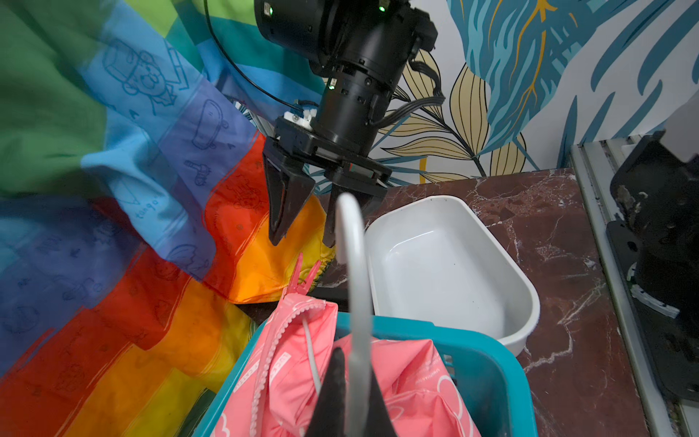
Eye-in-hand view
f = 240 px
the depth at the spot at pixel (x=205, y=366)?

I'd estimate 25.3 centimeters.

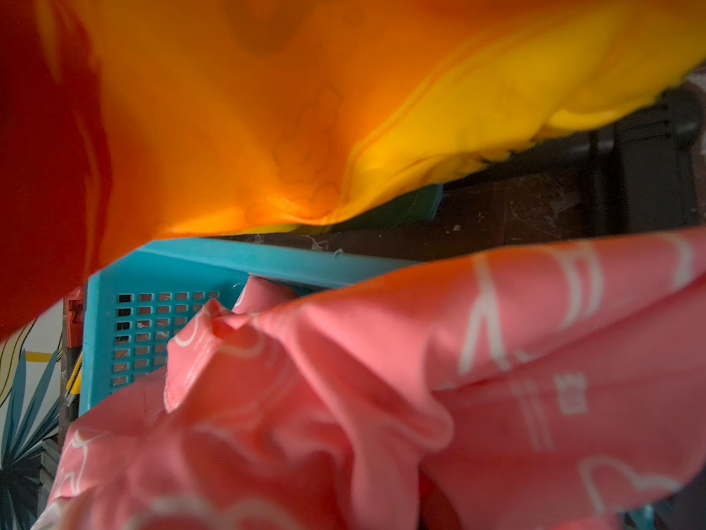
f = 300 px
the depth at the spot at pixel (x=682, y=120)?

I'd estimate 11.5 centimeters.

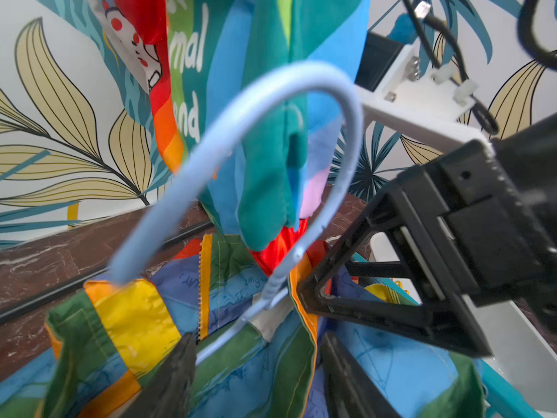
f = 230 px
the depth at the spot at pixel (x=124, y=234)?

I'd estimate 45.1 centimeters.

